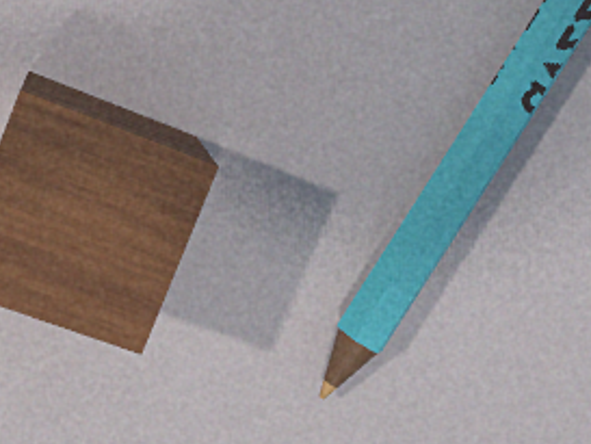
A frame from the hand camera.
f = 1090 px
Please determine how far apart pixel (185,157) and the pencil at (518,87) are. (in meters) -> 0.064 m.
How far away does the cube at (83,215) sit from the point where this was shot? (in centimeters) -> 15.8 cm.
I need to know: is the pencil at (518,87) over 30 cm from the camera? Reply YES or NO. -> NO.
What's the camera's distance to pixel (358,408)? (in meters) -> 0.207 m.
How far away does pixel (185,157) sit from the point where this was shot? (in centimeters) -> 15.9 cm.
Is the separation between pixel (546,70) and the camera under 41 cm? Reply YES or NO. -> YES.
